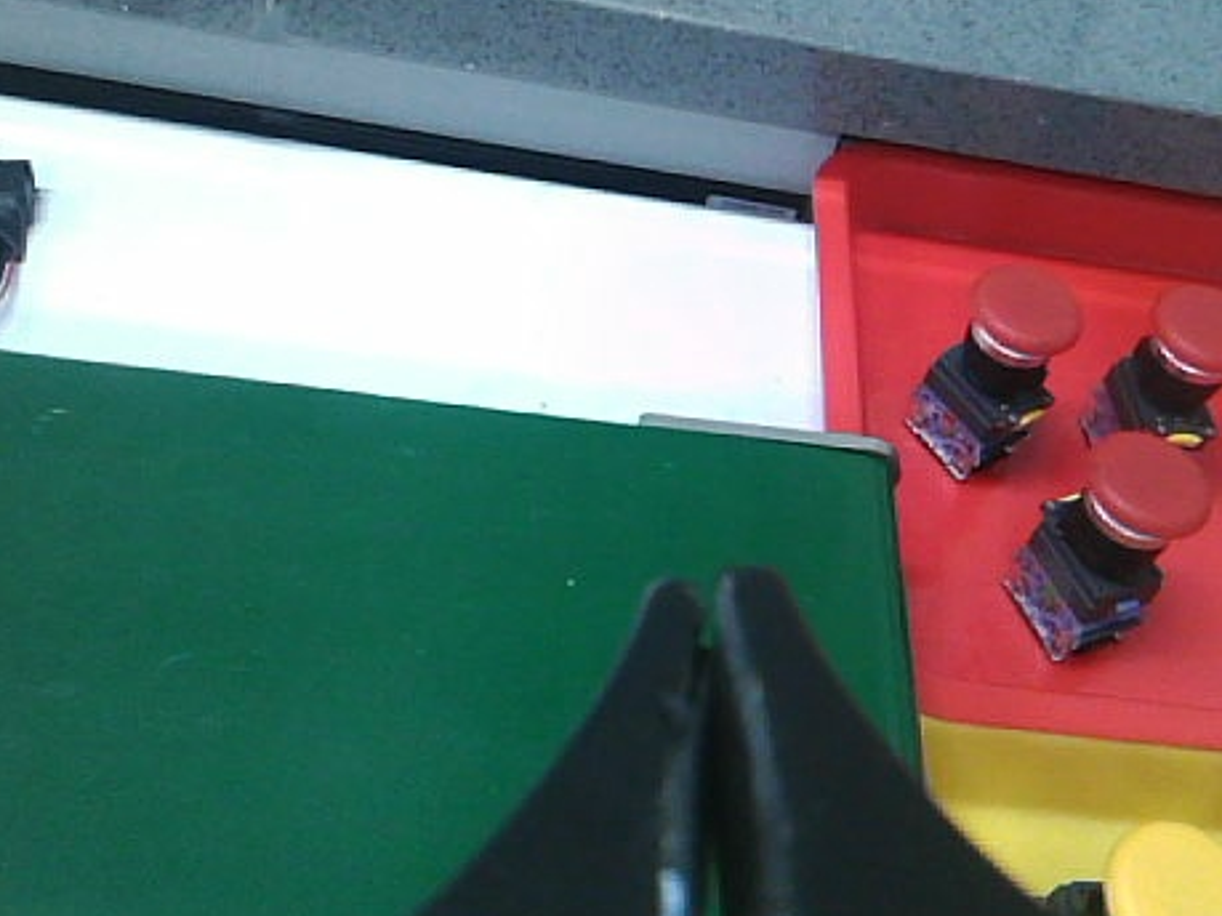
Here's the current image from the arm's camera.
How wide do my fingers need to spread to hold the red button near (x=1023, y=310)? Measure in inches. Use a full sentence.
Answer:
The real width of the red button near (x=1023, y=310) is roughly 1.4 inches.
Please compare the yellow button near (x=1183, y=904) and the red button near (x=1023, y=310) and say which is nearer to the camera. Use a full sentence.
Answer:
Measured from the camera, the closer of the yellow button near (x=1183, y=904) and the red button near (x=1023, y=310) is the yellow button.
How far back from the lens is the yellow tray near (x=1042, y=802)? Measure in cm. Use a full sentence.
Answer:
Looking through the camera, the yellow tray near (x=1042, y=802) is about 39.2 centimeters away.
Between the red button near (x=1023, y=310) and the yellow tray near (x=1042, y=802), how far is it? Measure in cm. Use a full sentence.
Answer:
The distance separating the yellow tray near (x=1042, y=802) and the red button near (x=1023, y=310) is roughly 15.1 centimeters.
